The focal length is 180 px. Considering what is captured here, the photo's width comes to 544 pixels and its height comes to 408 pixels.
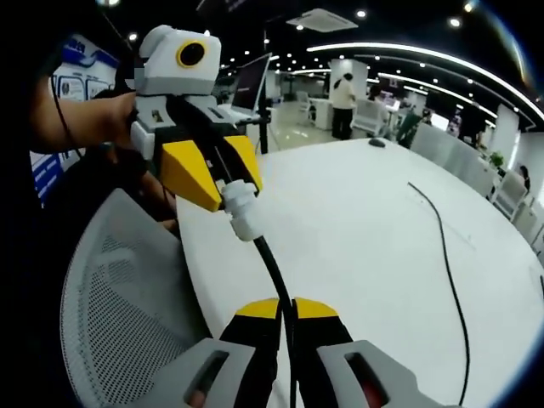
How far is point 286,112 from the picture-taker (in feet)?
15.856

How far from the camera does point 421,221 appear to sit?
1.170ft

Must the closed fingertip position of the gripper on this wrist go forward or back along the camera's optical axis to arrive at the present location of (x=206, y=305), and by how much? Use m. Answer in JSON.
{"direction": "forward", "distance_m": 0.096}

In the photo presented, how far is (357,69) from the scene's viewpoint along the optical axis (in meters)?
4.170

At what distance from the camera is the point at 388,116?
254.4 cm

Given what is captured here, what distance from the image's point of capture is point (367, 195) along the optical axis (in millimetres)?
445

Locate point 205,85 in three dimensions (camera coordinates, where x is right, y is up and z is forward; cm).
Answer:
(-7.3, 12.4, 13.4)

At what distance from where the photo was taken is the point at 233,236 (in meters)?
0.333

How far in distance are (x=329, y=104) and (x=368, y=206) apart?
4092mm

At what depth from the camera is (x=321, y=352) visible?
50mm

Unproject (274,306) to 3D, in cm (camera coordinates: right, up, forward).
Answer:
(-0.3, -5.2, 8.9)

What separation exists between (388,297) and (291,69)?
6915 mm

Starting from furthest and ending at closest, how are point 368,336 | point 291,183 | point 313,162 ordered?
point 313,162 → point 291,183 → point 368,336

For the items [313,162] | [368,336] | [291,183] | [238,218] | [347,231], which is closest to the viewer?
[238,218]

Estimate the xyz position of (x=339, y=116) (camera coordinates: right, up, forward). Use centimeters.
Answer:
(120.6, 193.6, 313.3)

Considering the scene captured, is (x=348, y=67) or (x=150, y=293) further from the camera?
(x=348, y=67)

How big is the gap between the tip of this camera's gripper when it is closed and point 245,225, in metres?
0.066

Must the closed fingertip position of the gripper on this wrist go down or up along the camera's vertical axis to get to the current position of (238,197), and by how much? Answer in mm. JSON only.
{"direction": "up", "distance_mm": 69}

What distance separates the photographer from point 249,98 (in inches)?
22.20

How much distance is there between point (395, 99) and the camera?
2668 millimetres

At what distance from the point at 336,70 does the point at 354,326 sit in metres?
6.688

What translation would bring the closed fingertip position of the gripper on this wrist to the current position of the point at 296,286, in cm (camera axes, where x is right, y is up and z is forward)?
(2.0, -5.0, 12.6)

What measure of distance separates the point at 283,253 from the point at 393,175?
52.2 centimetres

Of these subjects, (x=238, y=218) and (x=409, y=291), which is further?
(x=409, y=291)

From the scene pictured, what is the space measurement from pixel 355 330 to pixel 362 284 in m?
0.078

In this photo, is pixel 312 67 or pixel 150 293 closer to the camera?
pixel 150 293

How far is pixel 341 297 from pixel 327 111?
14.203 ft
